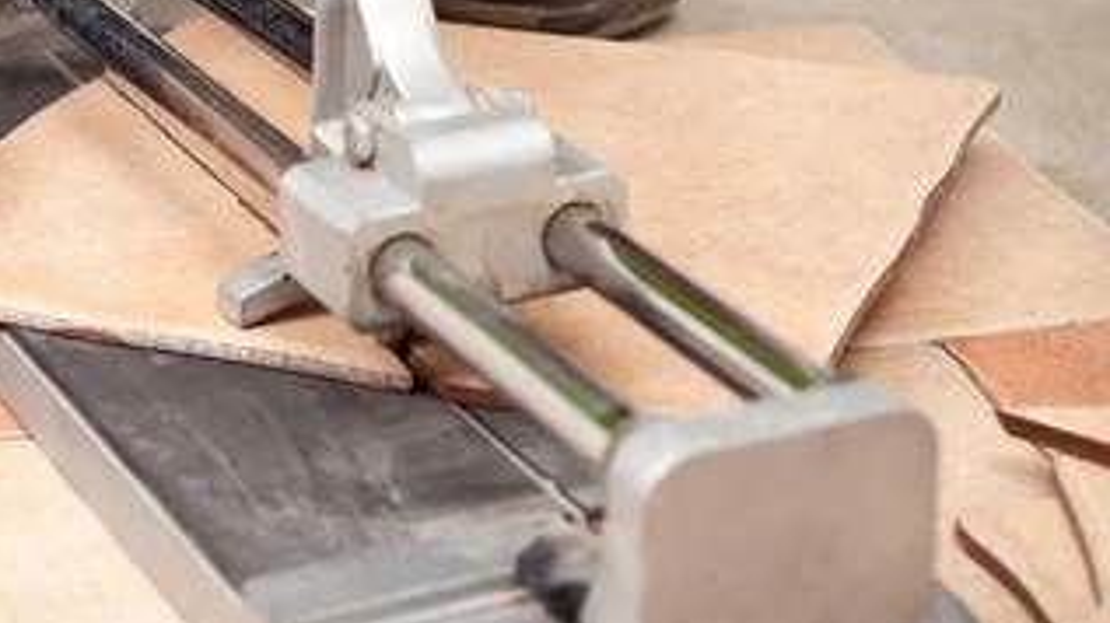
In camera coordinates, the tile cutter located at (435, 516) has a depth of 56 inches.
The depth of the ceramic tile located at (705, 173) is 66 inches.
